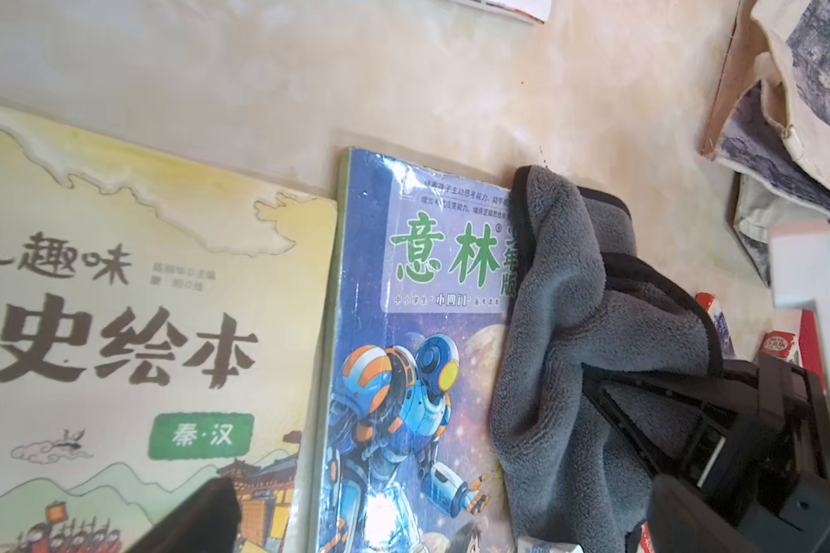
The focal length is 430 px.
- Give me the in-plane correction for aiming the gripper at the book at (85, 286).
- 10.8 cm left, 2.2 cm up.
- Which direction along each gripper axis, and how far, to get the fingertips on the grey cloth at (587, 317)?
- 7.4 cm right, 3.8 cm down, 11.9 cm forward.
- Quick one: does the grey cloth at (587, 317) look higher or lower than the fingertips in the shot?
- Higher.
